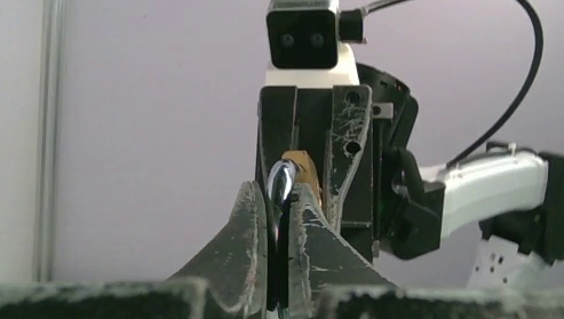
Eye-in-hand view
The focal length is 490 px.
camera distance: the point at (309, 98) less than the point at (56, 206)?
yes
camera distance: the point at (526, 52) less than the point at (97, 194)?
yes
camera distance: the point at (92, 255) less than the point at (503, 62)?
no
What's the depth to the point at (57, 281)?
The depth is 1.039 m.
